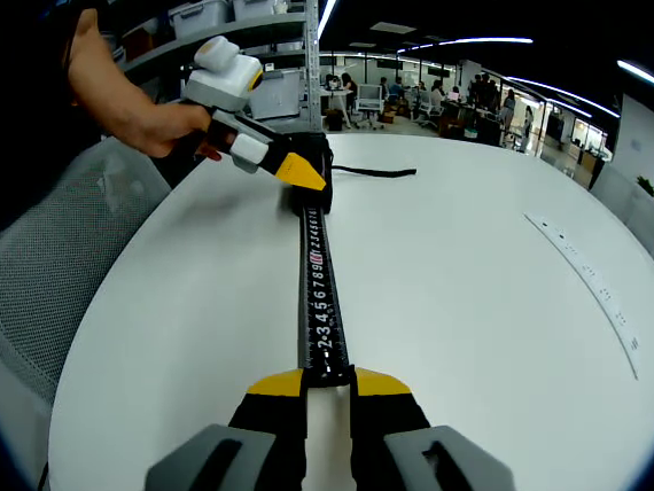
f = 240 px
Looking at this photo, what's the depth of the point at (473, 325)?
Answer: 149 millimetres.
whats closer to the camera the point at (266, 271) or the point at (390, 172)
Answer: The point at (266, 271).
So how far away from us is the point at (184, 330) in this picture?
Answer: 153 millimetres.
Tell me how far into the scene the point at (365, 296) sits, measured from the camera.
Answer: 178 millimetres.
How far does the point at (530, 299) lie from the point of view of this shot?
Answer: 159 millimetres.
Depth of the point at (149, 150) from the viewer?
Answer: 194 millimetres.
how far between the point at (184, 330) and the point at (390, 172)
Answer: 337 millimetres.
